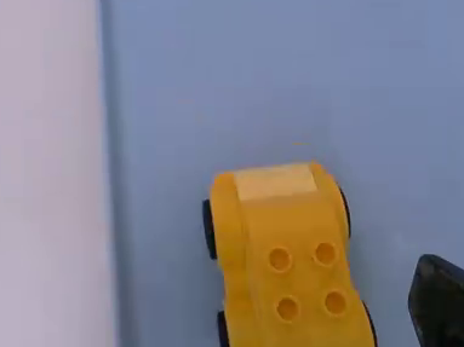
Projected onto the approach axis, the distance from the fingertips to the car at pixel (292, 258) comes to 5.9 cm.
To line the gripper up with the car at pixel (292, 258), it needs to move 4.0 cm right.
